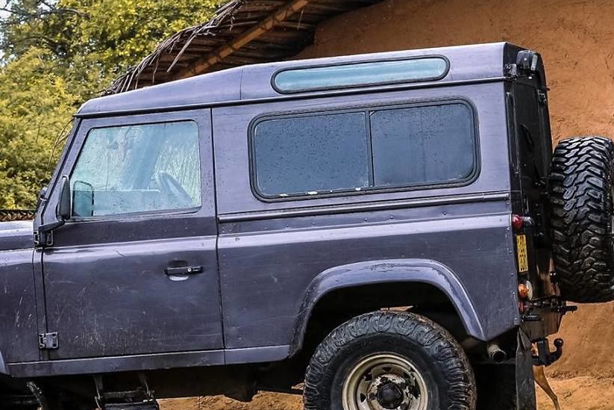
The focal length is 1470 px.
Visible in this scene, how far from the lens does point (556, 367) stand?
12.1 metres

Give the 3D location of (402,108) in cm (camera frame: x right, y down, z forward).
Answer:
(54, -54, 819)

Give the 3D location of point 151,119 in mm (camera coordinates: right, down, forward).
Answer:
(-909, -498, 8583)

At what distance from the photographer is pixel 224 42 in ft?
47.8

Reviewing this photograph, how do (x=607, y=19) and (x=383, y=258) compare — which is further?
(x=607, y=19)

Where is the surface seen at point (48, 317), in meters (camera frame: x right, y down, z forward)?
(-1.49, 0.64, 8.60)

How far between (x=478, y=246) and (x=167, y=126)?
6.53ft

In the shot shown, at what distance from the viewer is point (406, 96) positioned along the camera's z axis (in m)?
8.19

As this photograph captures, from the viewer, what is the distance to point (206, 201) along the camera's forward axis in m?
8.43

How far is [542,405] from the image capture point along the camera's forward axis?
1210cm

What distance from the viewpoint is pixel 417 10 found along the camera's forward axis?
13718mm

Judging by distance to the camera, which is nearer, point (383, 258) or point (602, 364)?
point (383, 258)

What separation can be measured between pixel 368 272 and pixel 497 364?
106 cm

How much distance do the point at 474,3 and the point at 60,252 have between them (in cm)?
595

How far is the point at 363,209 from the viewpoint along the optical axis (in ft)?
26.9

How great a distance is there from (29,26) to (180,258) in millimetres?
30744

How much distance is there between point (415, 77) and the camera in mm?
8182

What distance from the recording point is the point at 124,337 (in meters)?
8.50

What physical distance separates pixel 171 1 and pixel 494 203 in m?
24.2

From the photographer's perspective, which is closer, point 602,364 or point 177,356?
point 177,356

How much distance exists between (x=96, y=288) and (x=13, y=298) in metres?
0.53
